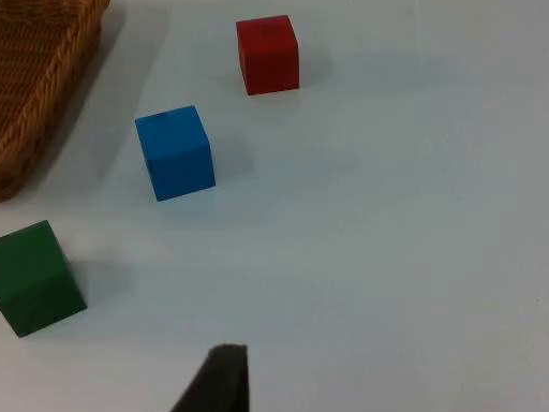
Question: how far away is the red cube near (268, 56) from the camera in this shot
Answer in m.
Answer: 0.58 m.

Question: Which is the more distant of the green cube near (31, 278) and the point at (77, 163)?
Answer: The point at (77, 163).

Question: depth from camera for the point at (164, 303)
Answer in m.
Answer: 0.46 m.

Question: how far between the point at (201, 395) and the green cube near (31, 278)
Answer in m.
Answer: 0.36 m.

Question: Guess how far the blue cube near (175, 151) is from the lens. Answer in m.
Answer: 0.50 m.

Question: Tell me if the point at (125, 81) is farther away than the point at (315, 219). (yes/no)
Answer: Yes.

